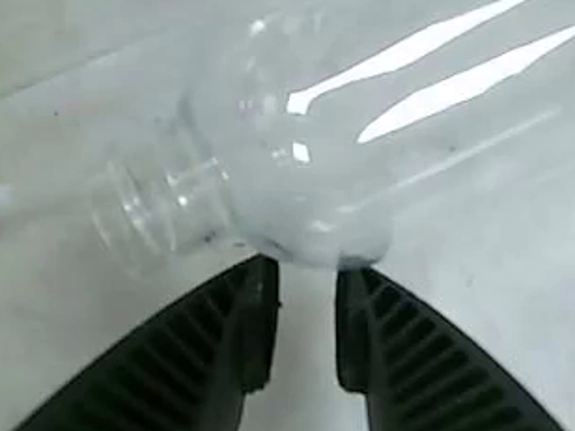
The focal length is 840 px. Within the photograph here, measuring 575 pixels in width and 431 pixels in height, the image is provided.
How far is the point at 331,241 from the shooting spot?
0.14 m

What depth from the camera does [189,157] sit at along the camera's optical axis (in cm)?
14.5

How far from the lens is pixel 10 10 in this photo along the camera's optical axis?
0.15 meters

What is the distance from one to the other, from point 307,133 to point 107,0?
0.04 m

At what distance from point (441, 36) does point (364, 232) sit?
0.04 metres

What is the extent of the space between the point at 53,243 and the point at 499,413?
8.2 cm

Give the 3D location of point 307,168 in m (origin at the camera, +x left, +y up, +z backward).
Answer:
(-0.003, 0.008, -0.141)

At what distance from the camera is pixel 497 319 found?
13.9 centimetres

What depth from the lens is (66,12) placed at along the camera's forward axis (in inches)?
5.79

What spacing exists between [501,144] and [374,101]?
0.02 metres

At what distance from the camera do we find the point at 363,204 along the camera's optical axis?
0.14m

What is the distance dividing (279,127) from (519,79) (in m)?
0.04

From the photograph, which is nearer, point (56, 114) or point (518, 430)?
point (518, 430)

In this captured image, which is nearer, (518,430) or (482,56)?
(518,430)

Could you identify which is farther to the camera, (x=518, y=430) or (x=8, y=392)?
(x=8, y=392)

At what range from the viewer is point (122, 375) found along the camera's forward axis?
0.10 metres

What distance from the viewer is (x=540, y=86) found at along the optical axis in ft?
0.46

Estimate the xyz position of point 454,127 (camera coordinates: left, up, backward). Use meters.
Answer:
(-0.028, 0.015, -0.141)

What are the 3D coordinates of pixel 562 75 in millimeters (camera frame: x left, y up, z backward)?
(-47, 24, -140)

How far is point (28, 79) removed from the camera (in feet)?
0.48

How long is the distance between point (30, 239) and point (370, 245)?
0.06 meters
